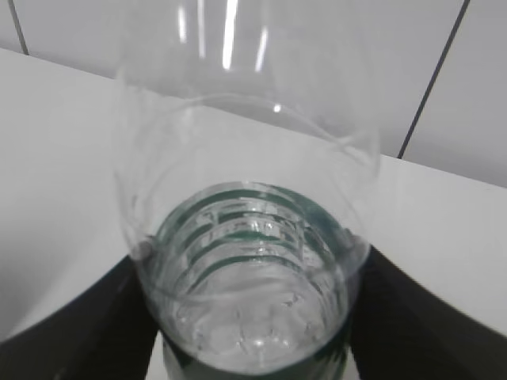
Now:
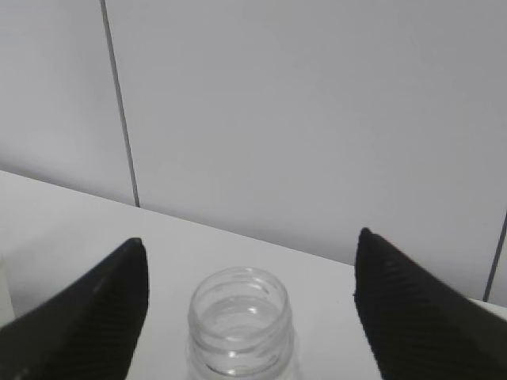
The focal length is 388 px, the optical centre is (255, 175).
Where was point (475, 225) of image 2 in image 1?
[404, 81]
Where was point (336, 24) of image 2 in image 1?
out of view
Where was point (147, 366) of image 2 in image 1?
[38, 223]
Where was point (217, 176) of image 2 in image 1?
[122, 17]
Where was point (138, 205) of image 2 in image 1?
[26, 53]
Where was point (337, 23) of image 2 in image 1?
out of view
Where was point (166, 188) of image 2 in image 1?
[60, 32]
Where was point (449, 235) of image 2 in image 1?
[376, 92]
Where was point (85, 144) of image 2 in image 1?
out of view
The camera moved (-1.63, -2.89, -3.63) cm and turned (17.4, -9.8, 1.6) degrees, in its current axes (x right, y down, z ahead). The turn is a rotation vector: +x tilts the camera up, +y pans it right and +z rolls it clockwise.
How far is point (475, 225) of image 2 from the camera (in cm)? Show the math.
In image 1: (404, 81)
Lens distortion: small
Without the rotation = (404, 81) rotated by (-17.4, 9.8, -1.6) degrees = (480, 193)
Shift in y = 193 - 225 = -32 px
Pixels from centre = 193 - 175 = 18 px
Depth = (focal length * move down - pixels from centre * move ahead) / shift = (388 * (-2.89) - 18 * (-3.63)) / (-32) = (-1121.32 - (-65.34)) / (-32) = -1055.98 / (-32) = 33.0 cm
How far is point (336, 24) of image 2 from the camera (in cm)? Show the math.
In image 1: out of view, so can't triangulate
Depth ~ 32.2 cm
